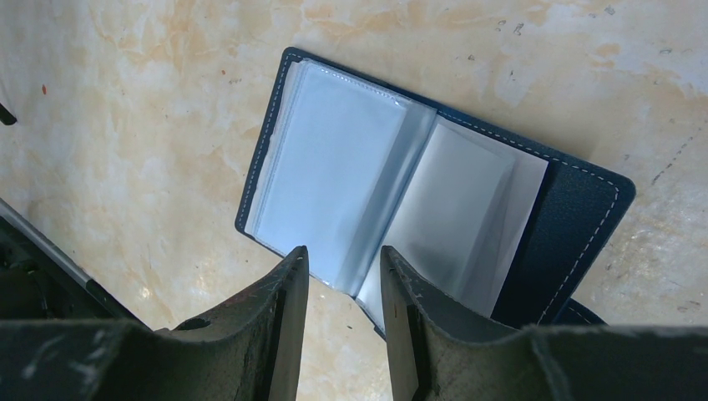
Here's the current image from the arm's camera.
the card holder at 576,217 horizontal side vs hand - Right.
